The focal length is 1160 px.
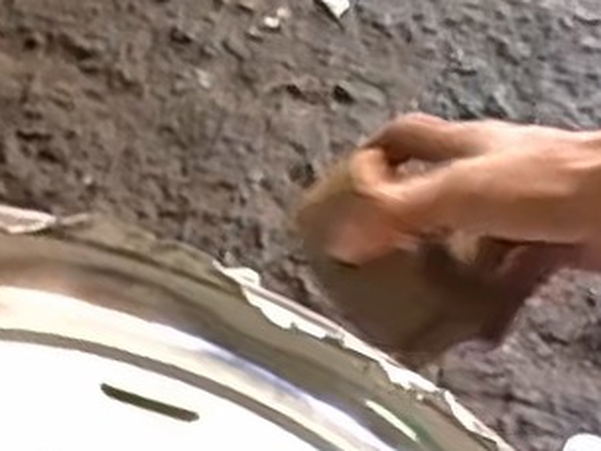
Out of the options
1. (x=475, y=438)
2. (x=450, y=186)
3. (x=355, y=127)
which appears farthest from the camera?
(x=355, y=127)

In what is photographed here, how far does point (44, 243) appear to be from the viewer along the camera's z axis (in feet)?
2.089

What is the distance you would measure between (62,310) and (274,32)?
0.381m

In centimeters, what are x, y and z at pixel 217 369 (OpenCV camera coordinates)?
(-4.7, 8.3, 67.1)

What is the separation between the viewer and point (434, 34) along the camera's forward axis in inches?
36.73

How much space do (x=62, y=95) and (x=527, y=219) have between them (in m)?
0.554

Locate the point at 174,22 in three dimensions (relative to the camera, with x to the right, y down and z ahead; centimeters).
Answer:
(-10.0, -16.2, 96.2)

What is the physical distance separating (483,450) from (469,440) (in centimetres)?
1.0

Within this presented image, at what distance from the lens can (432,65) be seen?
91.8cm

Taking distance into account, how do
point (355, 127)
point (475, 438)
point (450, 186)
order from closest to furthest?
point (450, 186)
point (475, 438)
point (355, 127)

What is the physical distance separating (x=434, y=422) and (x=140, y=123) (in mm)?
373

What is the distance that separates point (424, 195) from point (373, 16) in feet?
1.653

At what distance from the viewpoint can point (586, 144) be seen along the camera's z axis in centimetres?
46.3

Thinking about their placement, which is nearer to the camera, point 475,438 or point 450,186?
point 450,186

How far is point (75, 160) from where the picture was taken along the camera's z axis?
0.902 meters

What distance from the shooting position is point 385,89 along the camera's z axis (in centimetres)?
90.9

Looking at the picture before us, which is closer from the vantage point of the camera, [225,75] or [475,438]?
[475,438]

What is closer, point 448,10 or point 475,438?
point 475,438

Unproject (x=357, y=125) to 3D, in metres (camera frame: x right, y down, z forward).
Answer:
(0.044, -0.077, 0.894)

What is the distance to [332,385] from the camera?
679mm

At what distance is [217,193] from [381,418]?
0.871 feet

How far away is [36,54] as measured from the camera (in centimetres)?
96.1

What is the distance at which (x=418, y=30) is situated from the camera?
3.064ft
